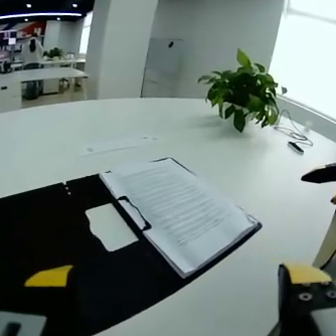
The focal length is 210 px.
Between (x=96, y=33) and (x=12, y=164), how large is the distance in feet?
9.04

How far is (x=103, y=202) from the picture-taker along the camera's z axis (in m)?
0.40

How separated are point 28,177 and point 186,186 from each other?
14.85 inches

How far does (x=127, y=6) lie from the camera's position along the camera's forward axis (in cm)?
220.3

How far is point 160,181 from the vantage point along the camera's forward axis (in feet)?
1.58

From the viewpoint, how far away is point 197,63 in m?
2.88

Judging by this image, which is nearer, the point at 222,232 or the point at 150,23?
the point at 222,232

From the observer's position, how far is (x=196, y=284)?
0.915ft

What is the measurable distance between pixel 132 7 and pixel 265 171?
9.315ft

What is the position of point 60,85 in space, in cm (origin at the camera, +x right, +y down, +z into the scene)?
(-254.8, -196.3, 429.5)

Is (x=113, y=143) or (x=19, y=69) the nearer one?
(x=113, y=143)

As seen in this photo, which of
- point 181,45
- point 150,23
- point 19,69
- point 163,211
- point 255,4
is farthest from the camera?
point 19,69

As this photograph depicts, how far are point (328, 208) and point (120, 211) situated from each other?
0.59 m

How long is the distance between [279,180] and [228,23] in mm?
2720

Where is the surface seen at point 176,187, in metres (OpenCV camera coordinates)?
(0.019, 0.044, 0.473)

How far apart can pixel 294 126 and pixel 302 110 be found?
74.3 centimetres

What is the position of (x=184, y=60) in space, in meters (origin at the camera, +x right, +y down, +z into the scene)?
(0.246, -1.689, 3.038)

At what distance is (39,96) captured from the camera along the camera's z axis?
386.6cm

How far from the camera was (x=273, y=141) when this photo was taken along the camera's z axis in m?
0.98

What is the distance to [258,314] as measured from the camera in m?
0.23

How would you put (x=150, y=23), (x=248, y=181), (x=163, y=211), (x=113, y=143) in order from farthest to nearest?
(x=150, y=23)
(x=113, y=143)
(x=248, y=181)
(x=163, y=211)

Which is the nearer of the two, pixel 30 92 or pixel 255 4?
pixel 255 4

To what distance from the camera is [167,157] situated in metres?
0.62
